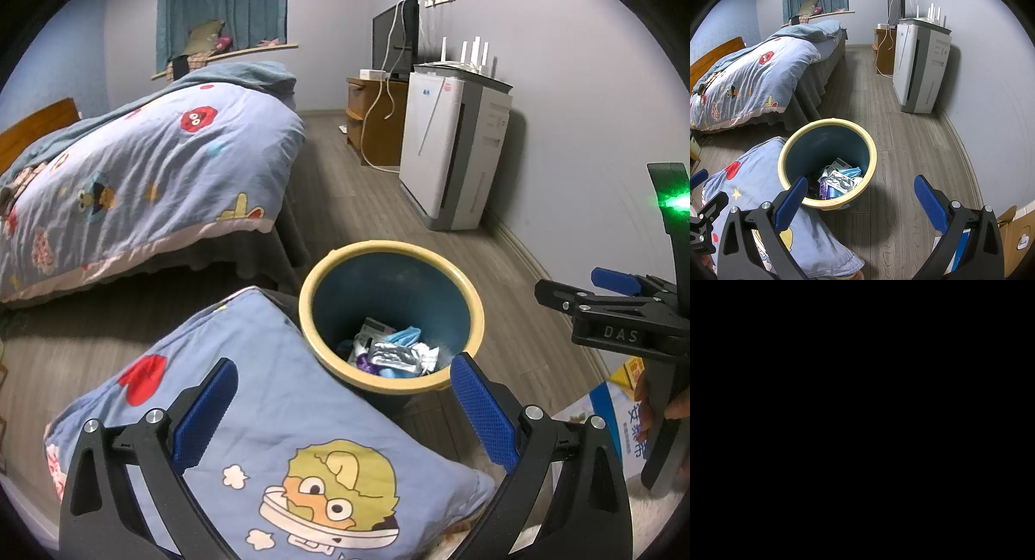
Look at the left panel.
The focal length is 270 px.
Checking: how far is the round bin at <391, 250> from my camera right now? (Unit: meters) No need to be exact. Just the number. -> 0.44
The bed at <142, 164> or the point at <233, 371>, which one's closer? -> point at <233, 371>
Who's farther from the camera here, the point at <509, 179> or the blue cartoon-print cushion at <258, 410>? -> point at <509, 179>
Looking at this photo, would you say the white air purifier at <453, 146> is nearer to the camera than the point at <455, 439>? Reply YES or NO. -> NO
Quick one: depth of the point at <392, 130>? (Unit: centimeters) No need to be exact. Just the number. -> 121
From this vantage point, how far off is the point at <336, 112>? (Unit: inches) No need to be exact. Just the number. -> 97
